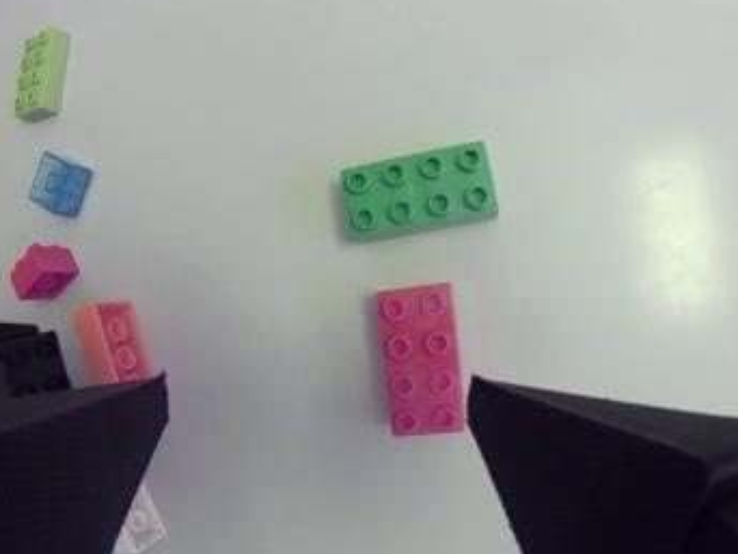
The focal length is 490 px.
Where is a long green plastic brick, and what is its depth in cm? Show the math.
Pixel: (426, 190)
Edge pixels: (346, 205), (490, 178)
Size in pixels = √((490 − 346)² + (205 − 178)²) = 147 px
Actual size ≈ 6.2 cm
Depth = focal length × actual size ÷ size in pixels = 490 × 6.2 ÷ 147 = 20.7 cm
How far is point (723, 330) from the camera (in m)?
0.170
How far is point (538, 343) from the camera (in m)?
0.199
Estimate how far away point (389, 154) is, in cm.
22.2
